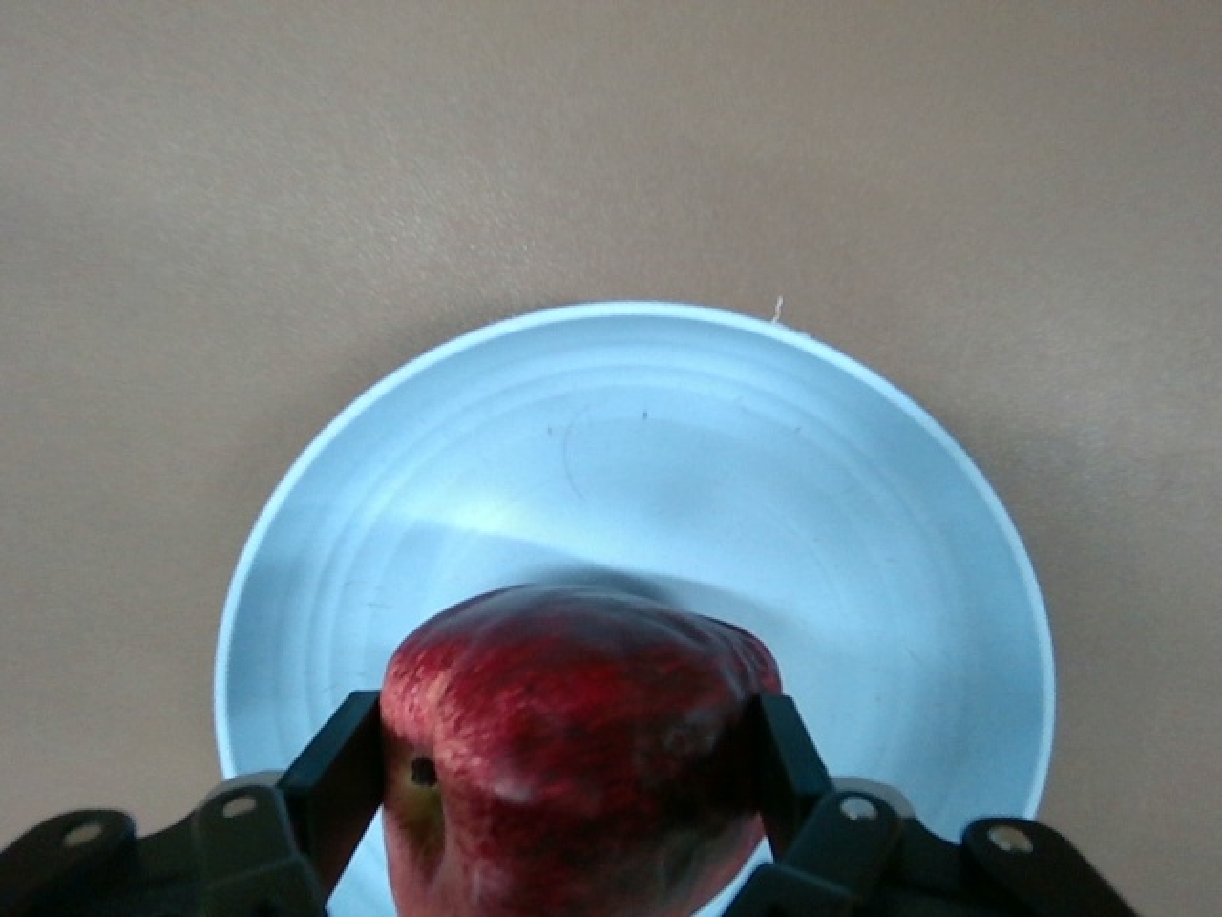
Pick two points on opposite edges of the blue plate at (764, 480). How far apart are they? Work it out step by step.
True size ≈ 17.9 cm
Opposite edges: (256, 523), (1039, 590)
Size in pixels = √((1039 − 256)² + (590 − 523)²) = 786 px
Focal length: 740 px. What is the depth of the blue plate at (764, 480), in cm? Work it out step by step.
Distance from the camera = focal length × true size / size in pixels = 740 × 17.9 / 786 = 16.9 cm
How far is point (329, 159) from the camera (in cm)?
18.1
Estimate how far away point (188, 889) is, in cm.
10.0
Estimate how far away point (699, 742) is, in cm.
12.4
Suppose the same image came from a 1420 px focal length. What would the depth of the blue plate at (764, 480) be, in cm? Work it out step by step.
Distance from the camera = focal length × true size / size in pixels = 1420 × 17.9 / 786 = 32.3 cm
